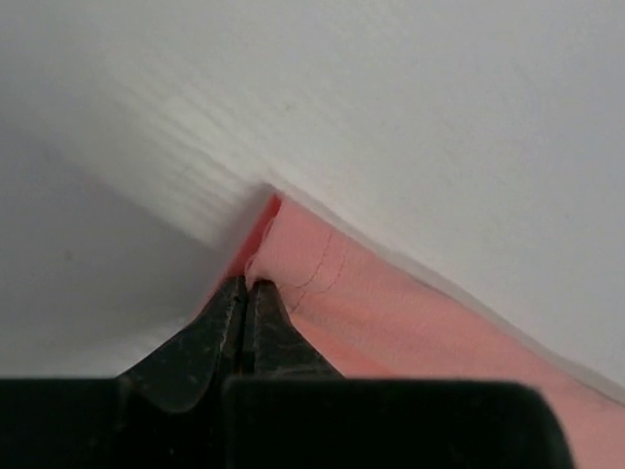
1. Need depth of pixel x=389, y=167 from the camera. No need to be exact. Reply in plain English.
It's about 162 millimeters away.
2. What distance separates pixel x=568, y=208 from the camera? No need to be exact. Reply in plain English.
I'd estimate 197 millimeters.
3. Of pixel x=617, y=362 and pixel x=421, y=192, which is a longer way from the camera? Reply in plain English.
Farther: pixel x=617, y=362
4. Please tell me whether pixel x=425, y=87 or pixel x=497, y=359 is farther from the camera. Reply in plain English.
Pixel x=497, y=359 is more distant.
